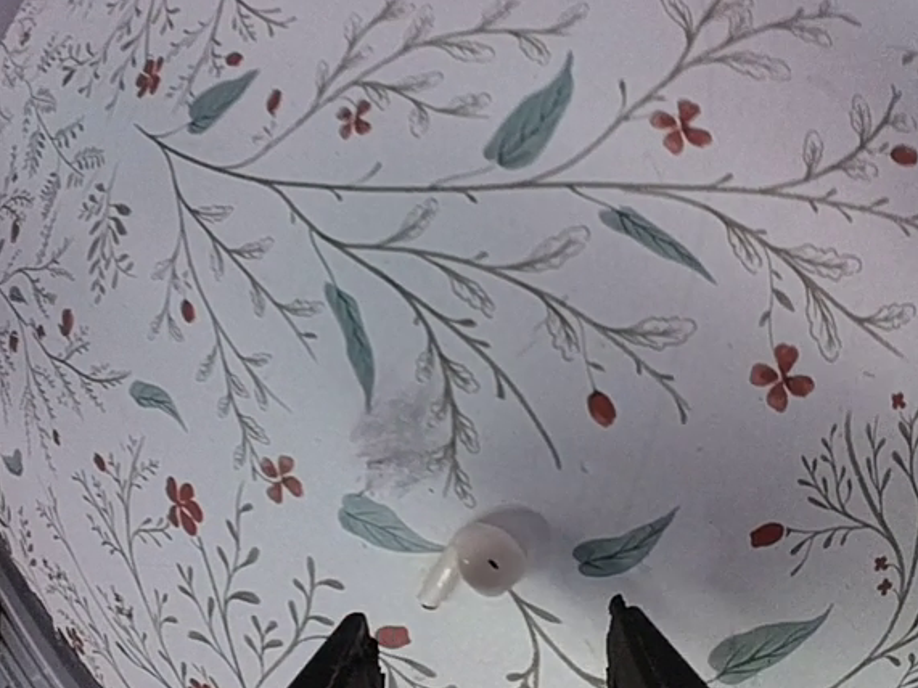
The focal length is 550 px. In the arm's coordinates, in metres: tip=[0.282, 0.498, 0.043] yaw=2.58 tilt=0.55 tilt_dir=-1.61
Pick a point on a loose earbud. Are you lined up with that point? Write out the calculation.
Loose earbud: at (486, 555)
Spot straight below the gripper: (531, 574)
Error right in the image ≈ -0.011 m
Error up in the image ≈ 0.005 m
Image right, in the arm's axes = (cos(yaw), sin(yaw)) = (cos(2.58), sin(2.58)) = (-0.846, 0.533)
Image up, in the arm's axes = (-sin(yaw), cos(yaw)) = (-0.533, -0.846)
Move = error right * image right + error up * image up = -0.011 * (-0.846, 0.533) + 0.005 * (-0.533, -0.846) = (0.007, -0.010) m
New position = tip + move = (0.282, 0.498) + (0.007, -0.010) = (0.289, 0.488) m
Distance to move = sqrt(0.007^2 + (-0.010)^2) = 0.012 m
Lined up (within 0.02 m)? 0.012 < 0.02, so yes
